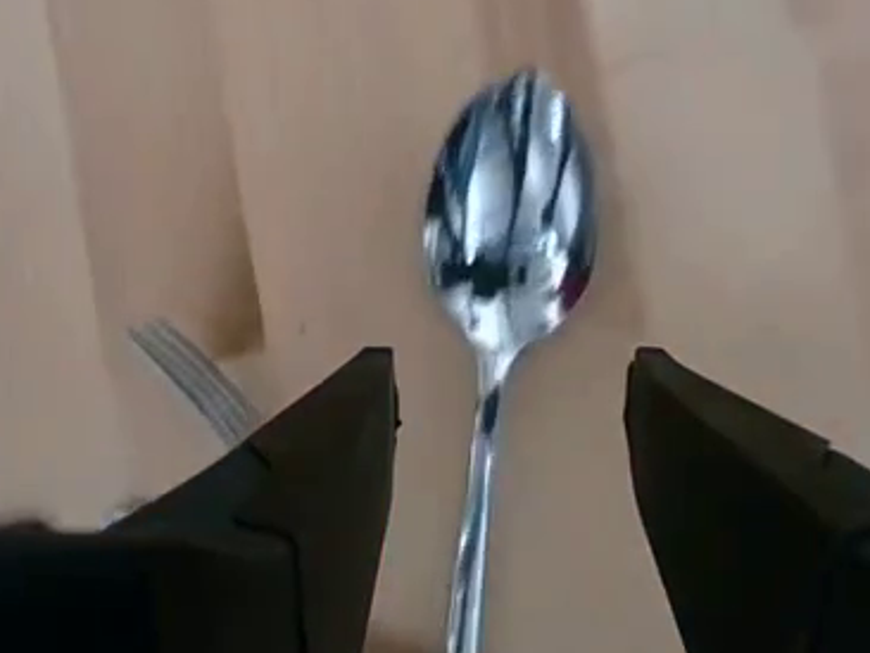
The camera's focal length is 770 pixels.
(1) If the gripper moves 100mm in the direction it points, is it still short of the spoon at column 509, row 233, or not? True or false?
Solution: False
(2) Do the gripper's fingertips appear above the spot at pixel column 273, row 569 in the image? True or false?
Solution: True
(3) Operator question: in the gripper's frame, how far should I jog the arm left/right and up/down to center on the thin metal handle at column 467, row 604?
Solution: Left: 5mm and down: 90mm
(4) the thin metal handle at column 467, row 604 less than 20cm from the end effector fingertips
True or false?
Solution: True
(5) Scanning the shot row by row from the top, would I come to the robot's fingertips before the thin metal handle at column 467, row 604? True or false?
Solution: True
